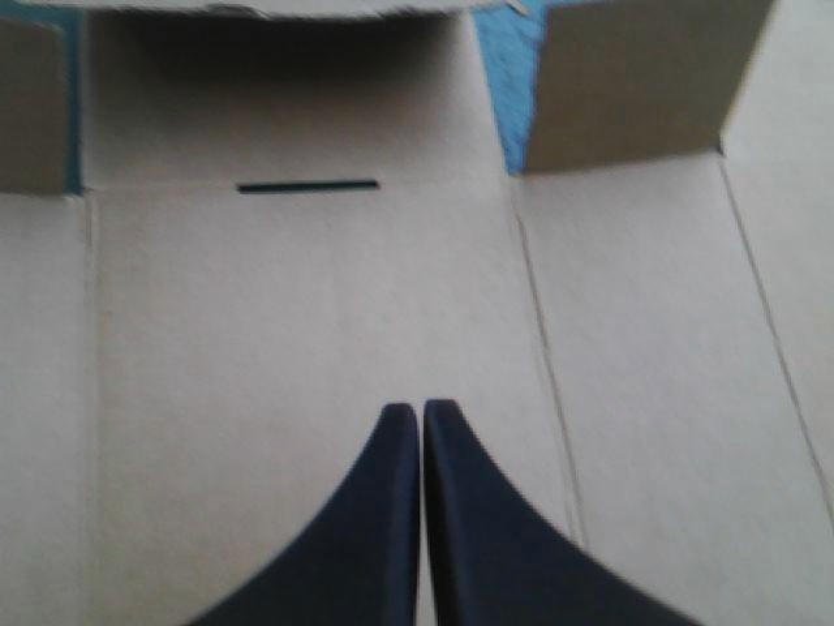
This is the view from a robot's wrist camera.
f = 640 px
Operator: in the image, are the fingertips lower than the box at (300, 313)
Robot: yes
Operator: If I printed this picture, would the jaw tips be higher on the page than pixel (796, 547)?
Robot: yes
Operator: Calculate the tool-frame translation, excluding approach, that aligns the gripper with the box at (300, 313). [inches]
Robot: 1.8 inches left, then 1.3 inches down
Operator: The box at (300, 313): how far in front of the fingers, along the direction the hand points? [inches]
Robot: 5.5 inches
